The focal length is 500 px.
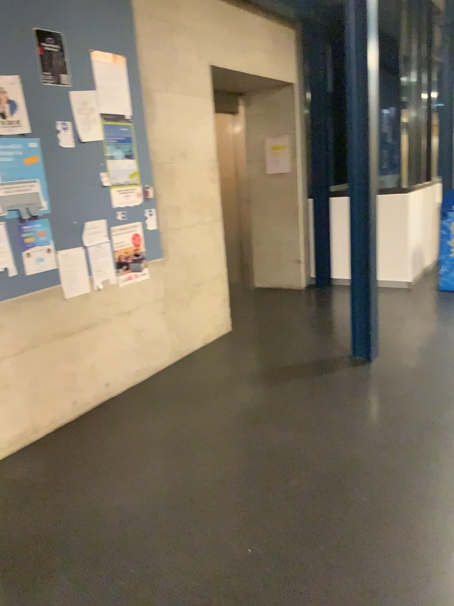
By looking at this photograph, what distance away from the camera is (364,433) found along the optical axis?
277 centimetres

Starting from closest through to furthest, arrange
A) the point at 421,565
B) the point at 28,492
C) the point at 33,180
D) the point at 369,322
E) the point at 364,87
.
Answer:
the point at 421,565
the point at 28,492
the point at 33,180
the point at 364,87
the point at 369,322

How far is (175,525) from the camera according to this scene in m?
2.14

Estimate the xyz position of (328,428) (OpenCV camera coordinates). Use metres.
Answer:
(0.58, 0.74, 2.84)

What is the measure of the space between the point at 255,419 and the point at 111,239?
4.92 feet

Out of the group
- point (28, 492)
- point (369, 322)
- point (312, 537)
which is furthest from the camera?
point (369, 322)

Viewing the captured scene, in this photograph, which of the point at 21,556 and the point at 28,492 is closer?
the point at 21,556

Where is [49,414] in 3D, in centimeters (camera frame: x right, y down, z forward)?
(-106, 71, 302)

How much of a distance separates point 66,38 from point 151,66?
0.72 m

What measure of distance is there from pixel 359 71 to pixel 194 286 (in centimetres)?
200

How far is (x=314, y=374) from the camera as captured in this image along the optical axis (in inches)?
142

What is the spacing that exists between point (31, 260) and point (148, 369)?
1287 millimetres

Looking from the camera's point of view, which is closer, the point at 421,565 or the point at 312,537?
the point at 421,565

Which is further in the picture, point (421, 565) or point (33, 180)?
point (33, 180)

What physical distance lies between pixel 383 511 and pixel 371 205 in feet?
6.68

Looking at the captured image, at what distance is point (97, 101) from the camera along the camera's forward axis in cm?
317

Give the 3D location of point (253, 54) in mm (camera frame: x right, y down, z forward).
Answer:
(250, -2236, 4660)

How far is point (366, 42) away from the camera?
10.7 feet

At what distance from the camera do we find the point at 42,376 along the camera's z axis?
9.71 ft

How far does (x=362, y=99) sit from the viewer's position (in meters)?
3.34

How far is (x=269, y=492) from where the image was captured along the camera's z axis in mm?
2326

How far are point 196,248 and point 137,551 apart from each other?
2.59m

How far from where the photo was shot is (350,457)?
2.55 m
